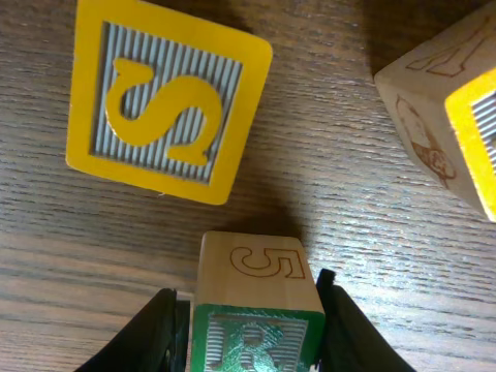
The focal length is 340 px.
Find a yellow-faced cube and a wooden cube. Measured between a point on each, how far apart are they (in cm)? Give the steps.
Yellow-faced cube: pixel (171, 70), depth ≈ 5.4 cm
Wooden cube: pixel (259, 316), depth ≈ 7.4 cm
Offset across the image ≈ 5.0 cm
Depth offset = 7.4 - 5.4 = 2.0 cm
Total distance = √(offset across the image² + depth offset²) = √(5.0² + 2.0²) = 5.4 cm
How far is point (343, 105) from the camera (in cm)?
8.8
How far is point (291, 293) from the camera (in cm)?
7.8
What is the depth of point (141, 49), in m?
0.053
